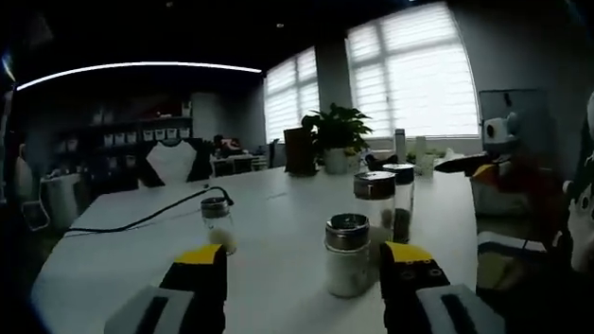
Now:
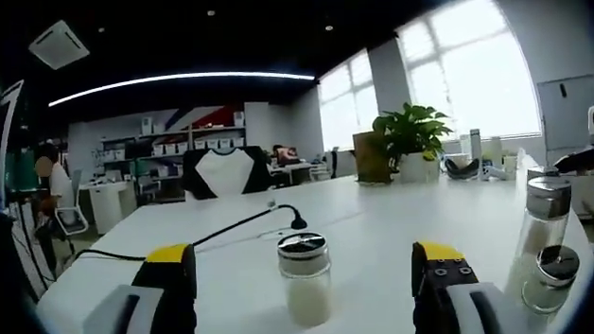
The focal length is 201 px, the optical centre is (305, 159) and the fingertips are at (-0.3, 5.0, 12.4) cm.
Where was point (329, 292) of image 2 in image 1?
[236, 235]
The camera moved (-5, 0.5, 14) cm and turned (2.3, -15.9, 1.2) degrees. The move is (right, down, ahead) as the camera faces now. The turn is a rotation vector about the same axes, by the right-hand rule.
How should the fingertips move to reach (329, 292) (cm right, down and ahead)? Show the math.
In image 1: (236, 235)
Lens distortion: too large to triangulate
Estimated depth ~ 15.7 cm
Right of the camera ~ 2.3 cm
Down from the camera ~ 12.6 cm
From the fingertips = (right, down, depth) - fingertips = (2.3, 12.6, 15.7) - (-0.3, 5.0, 12.4) = (2.6, 7.6, 3.3) cm
Between the fingers? no
